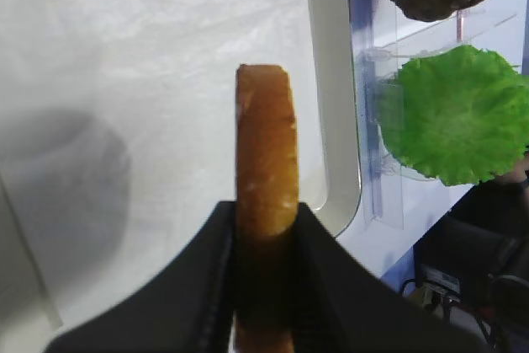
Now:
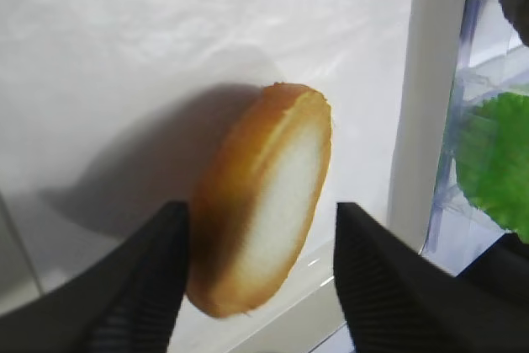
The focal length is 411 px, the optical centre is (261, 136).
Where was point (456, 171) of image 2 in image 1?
[382, 136]
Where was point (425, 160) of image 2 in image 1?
[345, 120]
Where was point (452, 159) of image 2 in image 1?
[378, 127]
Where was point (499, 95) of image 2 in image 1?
[403, 65]
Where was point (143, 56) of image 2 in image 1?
[89, 27]
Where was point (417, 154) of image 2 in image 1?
[338, 116]
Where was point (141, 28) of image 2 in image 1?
[85, 5]
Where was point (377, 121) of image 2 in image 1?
[298, 89]
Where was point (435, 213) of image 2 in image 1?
[374, 179]
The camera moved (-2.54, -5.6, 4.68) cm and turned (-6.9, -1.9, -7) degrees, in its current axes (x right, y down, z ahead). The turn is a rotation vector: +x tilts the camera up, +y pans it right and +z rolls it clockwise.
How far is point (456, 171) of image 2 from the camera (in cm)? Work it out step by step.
In image 1: (382, 136)
Lens distortion: small
Corrected for the turn = (382, 136) rotated by (6.9, 1.9, 7) degrees = (400, 102)
Disparity in y = 102 − 171 = -69 px
Pixels from centre = 102 − 136 = -34 px
Depth = (focal length × move down − pixels from centre × move ahead) ÷ disparity = (411 × (-5.6) − (-34) × 4.68) ÷ (-69) = (-2301.6 − (-159.12)) ÷ (-69) = -2142.48 ÷ (-69) = 31.1 cm
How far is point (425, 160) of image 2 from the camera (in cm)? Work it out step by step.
In image 1: (345, 120)
Lens distortion: small
Corrected for the turn = (345, 120) rotated by (6.9, 1.9, 7) degrees = (365, 81)
Disparity in y = 81 − 160 = -79 px
Pixels from centre = 81 − 136 = -55 px
Depth = (focal length × move down − pixels from centre × move ahead) ÷ disparity = (411 × (-5.6) − (-55) × 4.68) ÷ (-79) = (-2301.6 − (-257.4)) ÷ (-79) = -2044.2 ÷ (-79) = 25.9 cm
